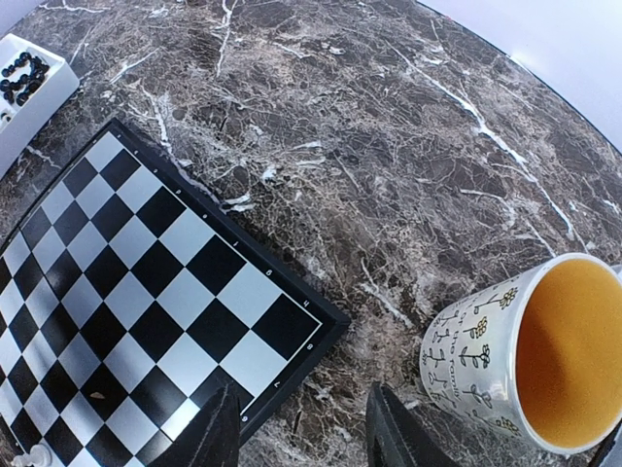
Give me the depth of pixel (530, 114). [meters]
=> 0.287 m
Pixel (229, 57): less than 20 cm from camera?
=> no
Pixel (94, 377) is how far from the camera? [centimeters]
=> 19.3 cm
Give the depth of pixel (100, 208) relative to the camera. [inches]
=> 9.4 in
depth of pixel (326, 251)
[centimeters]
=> 24.1 cm
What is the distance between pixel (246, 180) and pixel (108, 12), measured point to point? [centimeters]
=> 41.1 cm
